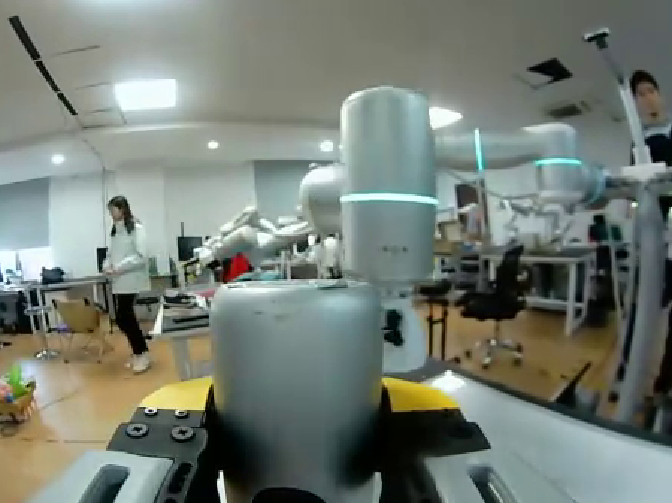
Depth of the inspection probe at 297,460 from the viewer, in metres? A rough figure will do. The camera is 0.07 metres from the inspection probe at 297,460.
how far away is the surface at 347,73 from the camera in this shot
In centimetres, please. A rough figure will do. Approximately 272 centimetres.
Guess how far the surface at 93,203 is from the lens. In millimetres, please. 3703 millimetres, roughly.
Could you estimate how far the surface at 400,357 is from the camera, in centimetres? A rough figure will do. 29 centimetres, roughly.
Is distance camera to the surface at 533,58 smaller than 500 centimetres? yes
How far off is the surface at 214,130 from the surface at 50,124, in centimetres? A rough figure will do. Roughly 211 centimetres.
